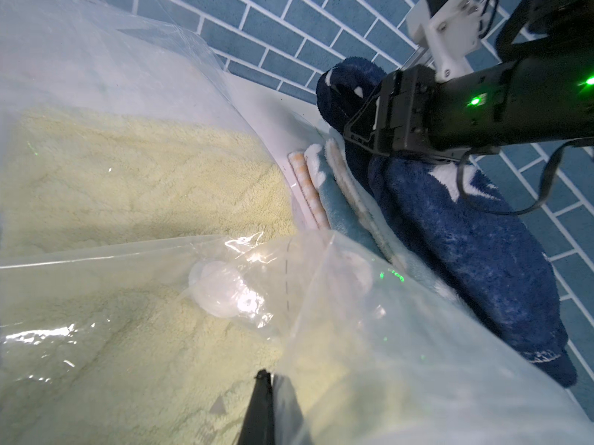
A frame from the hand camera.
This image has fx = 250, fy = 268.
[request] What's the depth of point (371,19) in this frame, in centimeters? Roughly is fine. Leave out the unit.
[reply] 50
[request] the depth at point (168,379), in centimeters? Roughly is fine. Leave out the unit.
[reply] 16
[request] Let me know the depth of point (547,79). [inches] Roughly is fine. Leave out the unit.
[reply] 6
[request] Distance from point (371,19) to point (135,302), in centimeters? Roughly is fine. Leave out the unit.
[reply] 58
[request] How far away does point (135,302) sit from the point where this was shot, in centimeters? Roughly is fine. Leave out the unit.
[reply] 17
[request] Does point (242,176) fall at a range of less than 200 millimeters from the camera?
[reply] No.
